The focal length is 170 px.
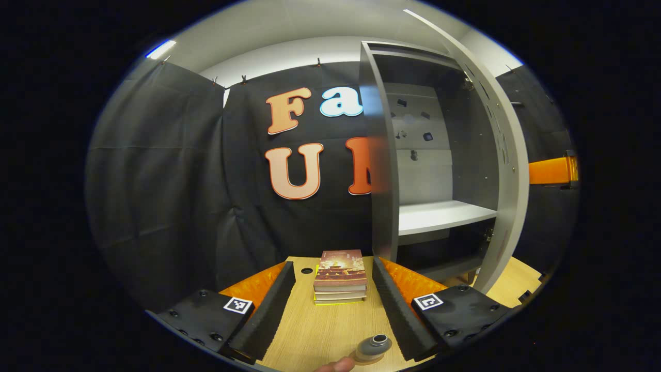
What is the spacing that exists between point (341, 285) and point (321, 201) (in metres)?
0.514

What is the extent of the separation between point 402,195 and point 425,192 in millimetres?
112

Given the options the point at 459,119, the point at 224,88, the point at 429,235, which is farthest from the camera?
the point at 224,88

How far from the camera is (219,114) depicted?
0.830 meters

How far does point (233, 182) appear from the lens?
0.881 meters

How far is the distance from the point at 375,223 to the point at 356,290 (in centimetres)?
29.4

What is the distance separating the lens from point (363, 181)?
0.821m

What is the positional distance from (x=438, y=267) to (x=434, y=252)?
11.2 centimetres

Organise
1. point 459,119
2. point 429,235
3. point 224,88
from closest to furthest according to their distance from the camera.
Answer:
point 459,119
point 429,235
point 224,88

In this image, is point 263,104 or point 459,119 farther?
point 263,104

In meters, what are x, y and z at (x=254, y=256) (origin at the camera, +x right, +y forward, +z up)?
(-0.486, 0.909, -0.498)

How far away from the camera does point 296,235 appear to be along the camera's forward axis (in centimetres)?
90.5

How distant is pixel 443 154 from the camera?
602 millimetres

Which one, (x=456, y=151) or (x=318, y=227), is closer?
(x=456, y=151)

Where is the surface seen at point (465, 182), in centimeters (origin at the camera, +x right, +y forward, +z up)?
(55.3, 50.7, 2.6)

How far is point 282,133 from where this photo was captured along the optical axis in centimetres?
88.6

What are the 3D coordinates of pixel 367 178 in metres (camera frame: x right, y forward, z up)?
(0.192, 0.816, 0.056)

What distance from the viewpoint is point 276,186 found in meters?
0.902

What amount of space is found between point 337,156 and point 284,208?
44.0 centimetres

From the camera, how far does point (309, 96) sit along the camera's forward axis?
2.864 ft

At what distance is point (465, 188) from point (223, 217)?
122.1 cm

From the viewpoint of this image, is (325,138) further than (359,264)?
Yes

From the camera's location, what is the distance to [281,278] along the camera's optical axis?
112 millimetres
